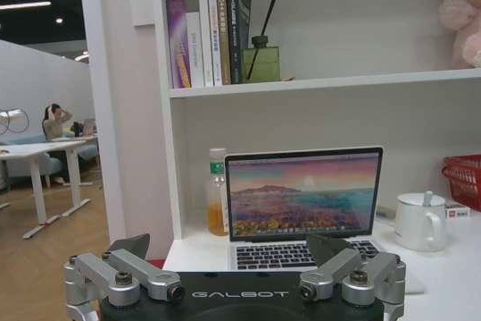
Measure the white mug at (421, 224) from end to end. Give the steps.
Real size ≈ 11.6 cm
Edge pixels: (421, 193), (421, 251)
Size in the image = 251 − 193 = 58 px
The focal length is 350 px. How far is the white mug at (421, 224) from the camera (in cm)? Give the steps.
Distance from the camera = focal length × real size ÷ size in the image = 350 × 11.6 ÷ 58 = 70.0 cm
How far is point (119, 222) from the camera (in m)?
1.063
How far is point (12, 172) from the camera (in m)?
4.722
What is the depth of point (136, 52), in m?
0.982
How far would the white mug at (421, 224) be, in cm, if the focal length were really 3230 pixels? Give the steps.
Distance from the camera = focal length × real size ÷ size in the image = 3230 × 11.6 ÷ 58 = 646.0 cm
